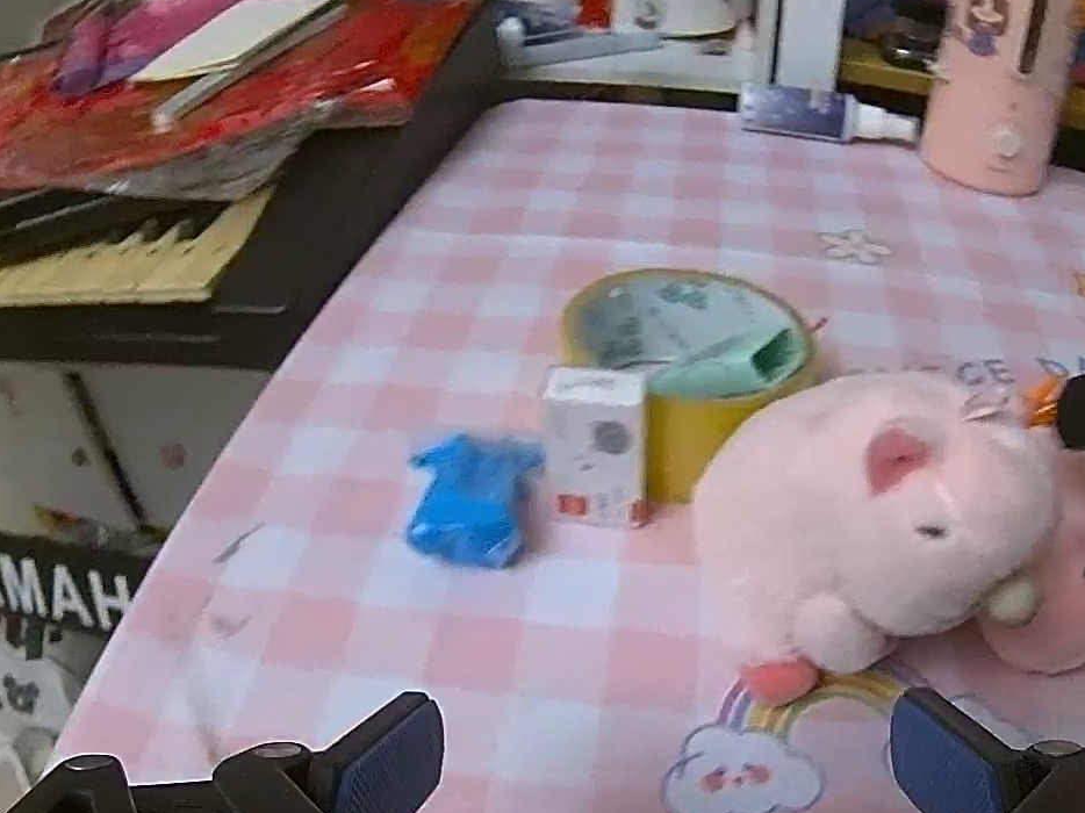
Question: Would you mind estimating how wide the pig plush at (876,508) is (mm)?
Answer: 64

Question: Which object lies further away from the lens, the yellow tape roll at (631,319) or the pink dispenser?
Answer: pink dispenser

